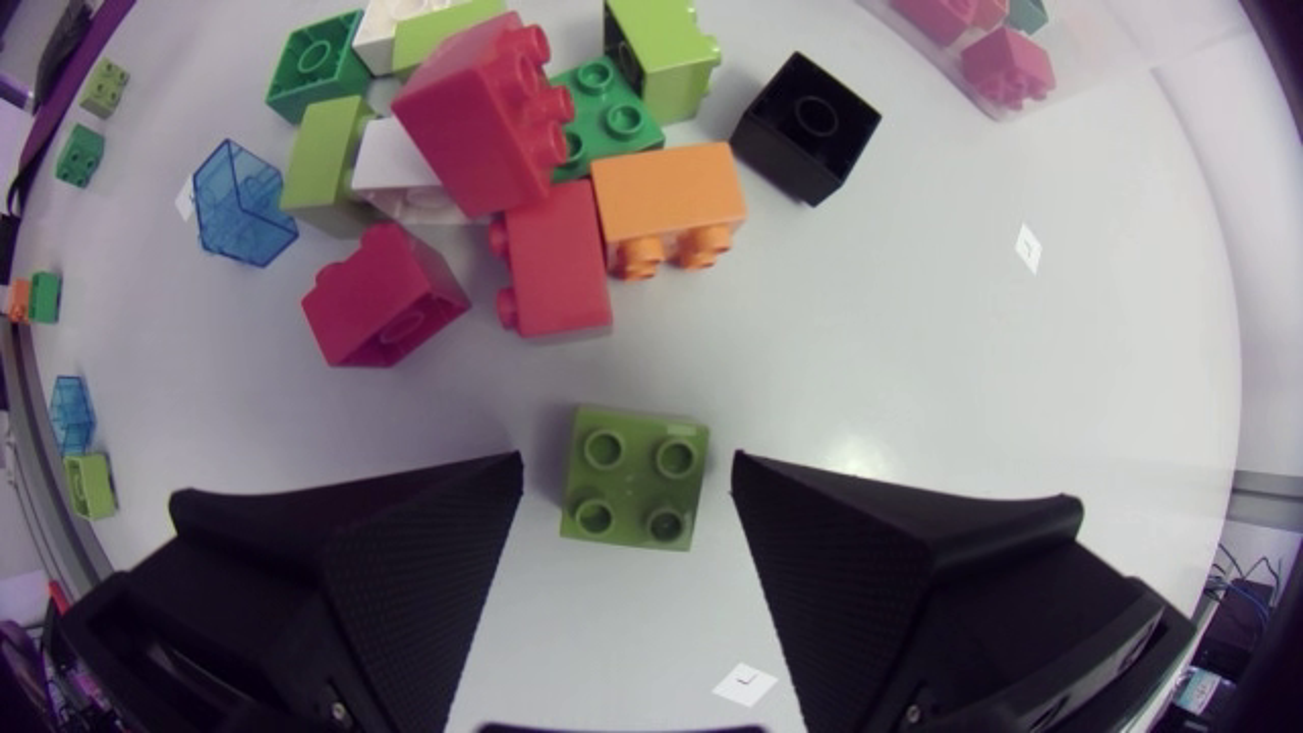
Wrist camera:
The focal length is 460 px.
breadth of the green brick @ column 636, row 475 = 1.2 inches
